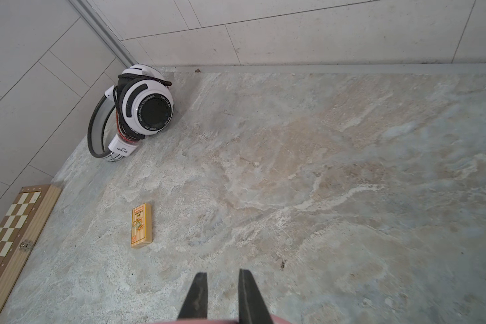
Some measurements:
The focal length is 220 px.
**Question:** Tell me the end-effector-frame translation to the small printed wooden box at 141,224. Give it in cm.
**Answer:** It's 12 cm to the left, 15 cm down and 20 cm forward.

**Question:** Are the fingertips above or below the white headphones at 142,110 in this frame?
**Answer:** In the frame, the fingertips are below the white headphones at 142,110.

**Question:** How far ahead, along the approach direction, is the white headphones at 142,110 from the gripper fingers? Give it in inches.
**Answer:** I'd say 13 in.

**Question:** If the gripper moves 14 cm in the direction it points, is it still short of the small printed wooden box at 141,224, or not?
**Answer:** yes

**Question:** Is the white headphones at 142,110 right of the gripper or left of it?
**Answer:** My answer: left.

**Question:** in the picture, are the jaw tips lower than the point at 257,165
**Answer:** Yes.

